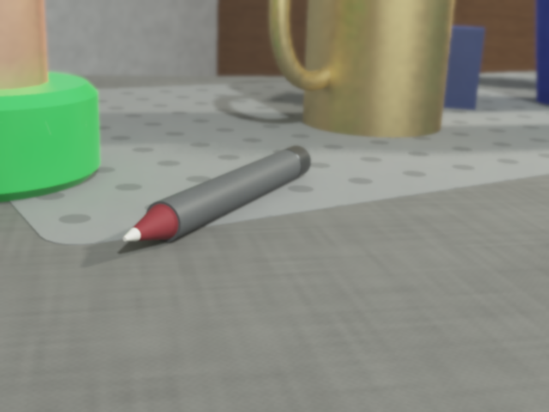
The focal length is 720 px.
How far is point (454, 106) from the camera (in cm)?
47.3
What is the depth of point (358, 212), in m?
0.243
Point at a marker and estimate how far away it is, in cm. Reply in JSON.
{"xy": [219, 196], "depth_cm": 22.2}
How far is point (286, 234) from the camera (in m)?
0.218
